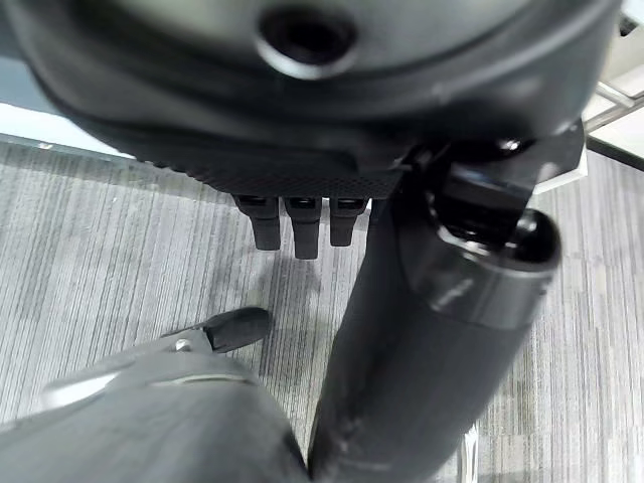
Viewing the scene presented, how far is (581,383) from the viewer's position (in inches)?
34.02

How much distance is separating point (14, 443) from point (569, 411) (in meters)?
1.097

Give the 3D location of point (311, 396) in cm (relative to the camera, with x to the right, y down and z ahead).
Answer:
(-5.0, 28.6, 61.9)

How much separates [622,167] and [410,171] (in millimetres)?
1381

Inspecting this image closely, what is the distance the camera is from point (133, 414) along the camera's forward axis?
19.1cm

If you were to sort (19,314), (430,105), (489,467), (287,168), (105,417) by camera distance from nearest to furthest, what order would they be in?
(430,105) → (287,168) → (105,417) → (19,314) → (489,467)

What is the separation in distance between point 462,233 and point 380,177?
0.024m

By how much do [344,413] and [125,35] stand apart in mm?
90

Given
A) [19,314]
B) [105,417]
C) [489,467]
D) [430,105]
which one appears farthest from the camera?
[489,467]

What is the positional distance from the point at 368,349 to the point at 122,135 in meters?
0.068

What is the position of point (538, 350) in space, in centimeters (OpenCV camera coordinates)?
(54.1, 25.6, 82.6)

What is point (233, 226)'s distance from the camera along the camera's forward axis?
613 mm

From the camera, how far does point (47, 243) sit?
1.708 ft

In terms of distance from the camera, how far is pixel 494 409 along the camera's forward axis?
75.6 centimetres

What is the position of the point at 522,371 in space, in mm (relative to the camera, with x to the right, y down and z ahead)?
(482, 302, 799)

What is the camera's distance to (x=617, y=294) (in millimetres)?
961

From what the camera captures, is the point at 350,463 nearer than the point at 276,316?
Yes

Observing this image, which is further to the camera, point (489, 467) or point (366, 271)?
point (489, 467)

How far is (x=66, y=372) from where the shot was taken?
20.01 inches

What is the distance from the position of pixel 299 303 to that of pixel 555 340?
0.727 m

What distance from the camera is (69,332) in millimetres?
517

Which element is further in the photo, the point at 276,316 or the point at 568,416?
the point at 568,416

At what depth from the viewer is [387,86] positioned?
0.168 ft
